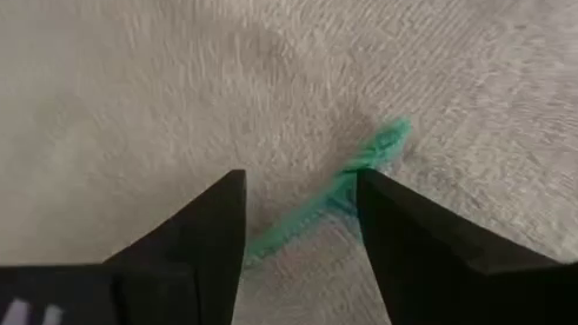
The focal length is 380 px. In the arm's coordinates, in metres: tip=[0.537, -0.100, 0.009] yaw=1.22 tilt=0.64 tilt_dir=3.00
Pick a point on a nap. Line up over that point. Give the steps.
Nap: at (240, 25)
Where the gripper would land: (308, 186)
Error right in the picture ~ -0.021 m
Error up in the picture ~ 0.054 m
Picture right, in the arm's axes = (cos(yaw), sin(yaw)) = (cos(1.22), sin(1.22)) = (0.344, 0.939)
Picture up, in the arm's axes = (-sin(yaw), cos(yaw)) = (-0.939, 0.344)
Move = error right * picture right + error up * picture up = -0.021 * (0.344, 0.939) + 0.054 * (-0.939, 0.344) = (-0.058, -0.001) m
Target = tip + move = (0.537, -0.100) + (-0.058, -0.001) = (0.479, -0.101) m
Length of the move = sqrt((-0.058)**2 + (-0.001)**2) = 0.058 m
Lined up to begin with (within 0.02 m)? 0.058 >= 0.02, so no
